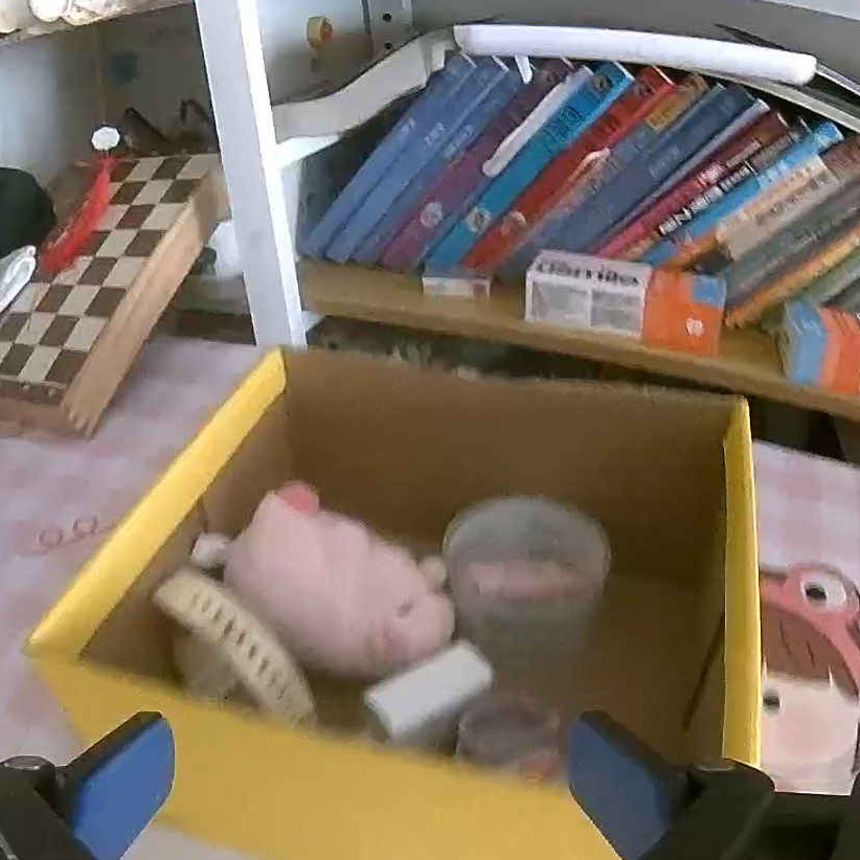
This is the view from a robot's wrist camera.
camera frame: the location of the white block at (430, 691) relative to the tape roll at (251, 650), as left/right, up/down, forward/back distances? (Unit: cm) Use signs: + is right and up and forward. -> (7.0, -1.9, 1.7)
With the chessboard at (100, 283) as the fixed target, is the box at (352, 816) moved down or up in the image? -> up
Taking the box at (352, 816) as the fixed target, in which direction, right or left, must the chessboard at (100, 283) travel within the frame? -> right
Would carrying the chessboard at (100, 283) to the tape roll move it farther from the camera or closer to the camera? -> closer
